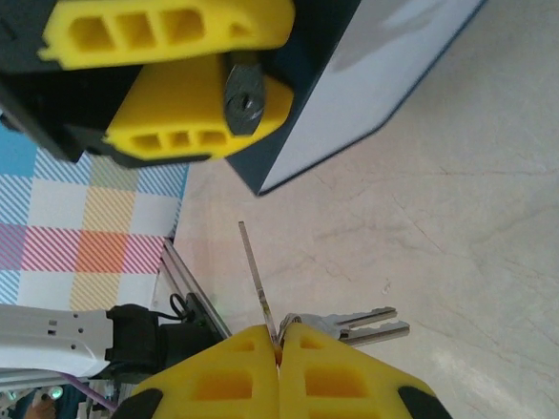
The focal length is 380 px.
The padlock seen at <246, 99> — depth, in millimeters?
Looks like 111 millimeters.
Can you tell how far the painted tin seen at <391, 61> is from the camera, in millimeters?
Close to 155 millimeters.
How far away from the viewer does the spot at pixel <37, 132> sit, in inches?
Looks like 4.8 inches.
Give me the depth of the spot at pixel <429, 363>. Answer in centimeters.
The camera is 23.7 centimeters from the spot at pixel <429, 363>.
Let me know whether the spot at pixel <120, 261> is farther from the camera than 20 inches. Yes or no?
yes
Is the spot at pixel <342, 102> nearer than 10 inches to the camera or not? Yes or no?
yes
